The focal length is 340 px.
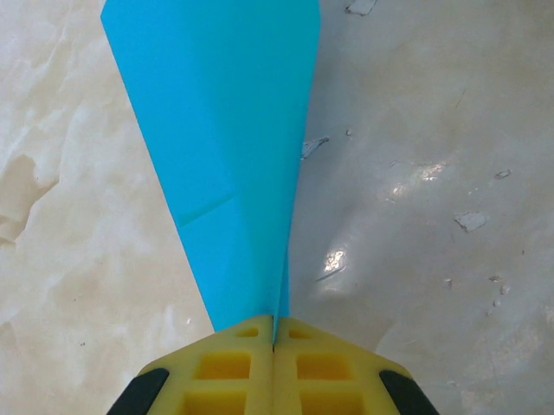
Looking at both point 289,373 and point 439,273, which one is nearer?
point 289,373

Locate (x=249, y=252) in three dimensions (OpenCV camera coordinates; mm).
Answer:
(-7, 14, 114)

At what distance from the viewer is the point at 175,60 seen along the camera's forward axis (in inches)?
4.93

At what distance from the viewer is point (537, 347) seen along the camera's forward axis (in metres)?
0.094

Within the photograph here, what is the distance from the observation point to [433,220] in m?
0.103

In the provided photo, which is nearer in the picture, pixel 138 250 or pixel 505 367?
pixel 505 367

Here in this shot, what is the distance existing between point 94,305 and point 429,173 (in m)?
0.131

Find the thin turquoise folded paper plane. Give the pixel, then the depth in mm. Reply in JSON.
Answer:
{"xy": [225, 130], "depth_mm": 119}

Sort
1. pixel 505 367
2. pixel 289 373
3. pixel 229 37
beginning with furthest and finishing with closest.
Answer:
pixel 229 37
pixel 505 367
pixel 289 373

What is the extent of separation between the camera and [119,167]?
0.440 ft

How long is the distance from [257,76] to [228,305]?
0.079 meters

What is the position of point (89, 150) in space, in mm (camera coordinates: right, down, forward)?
(-74, -24, 138)

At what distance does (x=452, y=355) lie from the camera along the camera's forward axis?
99mm

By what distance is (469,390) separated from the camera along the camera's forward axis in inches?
3.84

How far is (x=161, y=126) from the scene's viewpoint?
127 millimetres

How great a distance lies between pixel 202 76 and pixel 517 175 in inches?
4.17

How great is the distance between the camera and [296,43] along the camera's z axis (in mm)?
117

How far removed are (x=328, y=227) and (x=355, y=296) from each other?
0.023m
